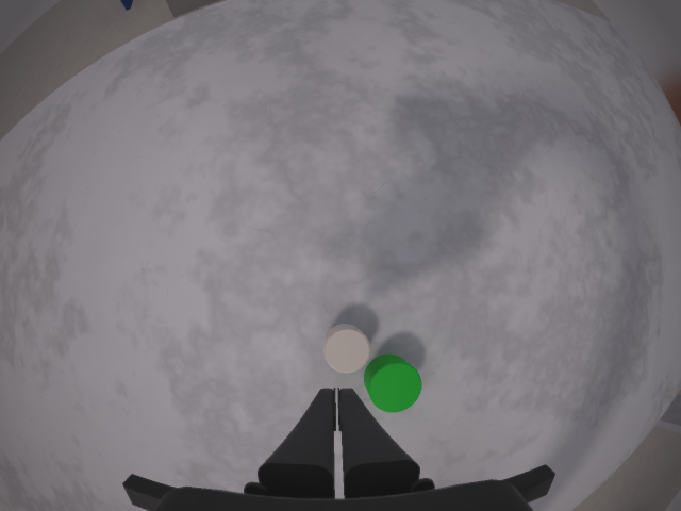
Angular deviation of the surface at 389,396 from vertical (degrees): 90°
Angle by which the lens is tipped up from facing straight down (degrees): 8°
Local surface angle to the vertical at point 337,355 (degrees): 90°
